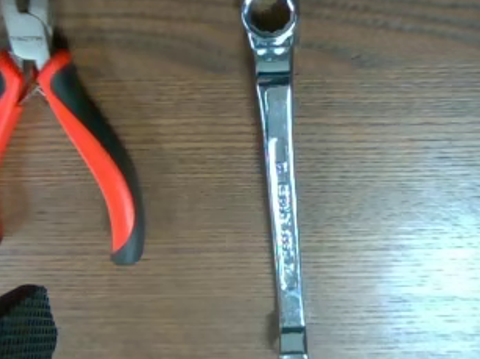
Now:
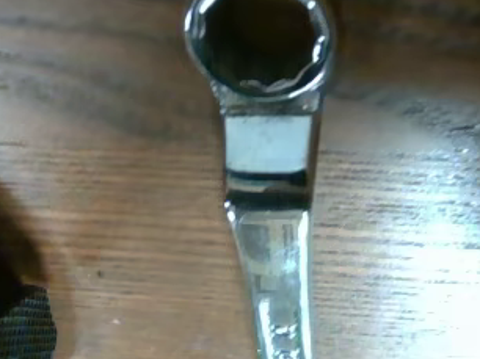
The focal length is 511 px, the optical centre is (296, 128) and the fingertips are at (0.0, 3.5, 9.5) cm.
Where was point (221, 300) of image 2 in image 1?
[245, 173]
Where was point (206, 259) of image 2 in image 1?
[238, 144]
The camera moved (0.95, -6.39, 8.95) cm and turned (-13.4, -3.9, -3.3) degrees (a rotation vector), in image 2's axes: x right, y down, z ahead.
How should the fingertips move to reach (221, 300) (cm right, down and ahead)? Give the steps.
In image 1: (245, 173)
Lens distortion: small
Without the rotation = (245, 173) rotated by (13.4, 3.9, 3.3) degrees = (281, 51)
Disparity in y = 51 − 300 = -249 px
Pixels from centre = 51 − 128 = -77 px
Depth = (focal length × move down − pixels from centre × move ahead) / disparity = (511 × (-6.39) − (-77) × 8.95) / (-249) = (-3265.29 − (-689.15)) / (-249) = -2576.14 / (-249) = 10.3 cm
Right of the camera = (x − centre x) × depth / focal length = (221 − 296) × 10.3 / 511 = -1.5 cm
Down from the camera = (y − centre y) × depth / focal length = (300 − 128) × 10.3 / 511 = 3.5 cm
From the fingertips = (right, down, depth) − fingertips = (-1.5, 3.5, 10.3) − (0.0, 3.5, 9.5) = (-1.5, 0.0, 0.8) cm
Would the fingertips close on that exact spot? maybe
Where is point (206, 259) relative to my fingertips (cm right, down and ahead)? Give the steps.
In image 1: (238, 144)
Lens distortion: small
Without the rotation = (238, 144) rotated by (13.4, 3.9, 3.3) degrees = (275, 21)
Disparity in y = 21 − 259 = -238 px
Pixels from centre = 21 − 128 = -107 px
Depth = (focal length × move down − pixels from centre × move ahead) / disparity = (511 × (-6.39) − (-107) × 8.95) / (-238) = (-3265.29 − (-957.65)) / (-238) = -2307.64 / (-238) = 9.7 cm
Right of the camera = (x − centre x) × depth / focal length = (206 − 296) × 9.7 / 511 = -1.7 cm
Down from the camera = (y − centre y) × depth / focal length = (259 − 128) × 9.7 / 511 = 2.5 cm
From the fingertips = (right, down, depth) − fingertips = (-1.7, 2.5, 9.7) − (0.0, 3.5, 9.5) = (-1.7, -1.0, 0.2) cm
Would the fingertips close on that exact spot? maybe
